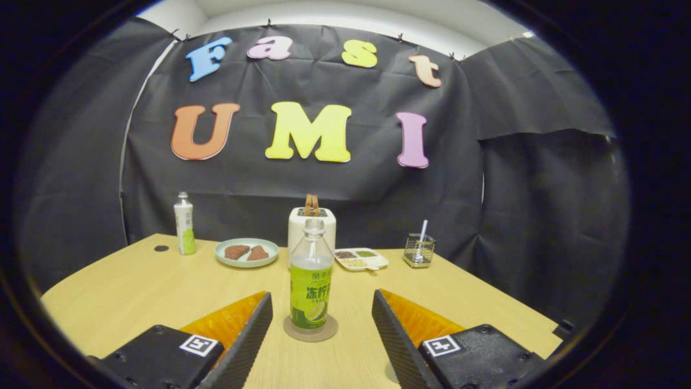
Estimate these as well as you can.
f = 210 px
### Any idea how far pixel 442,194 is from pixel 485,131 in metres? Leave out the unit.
0.506

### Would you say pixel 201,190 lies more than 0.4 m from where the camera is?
Yes.

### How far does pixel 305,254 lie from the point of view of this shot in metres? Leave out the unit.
0.249

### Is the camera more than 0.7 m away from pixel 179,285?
No.

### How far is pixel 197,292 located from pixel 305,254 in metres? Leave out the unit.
0.274

